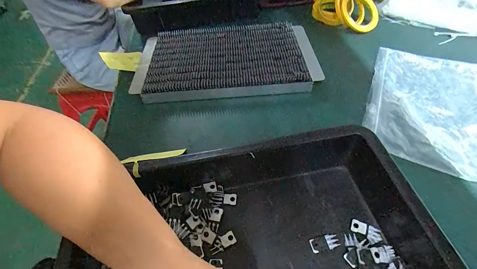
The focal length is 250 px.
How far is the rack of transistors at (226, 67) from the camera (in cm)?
54.1
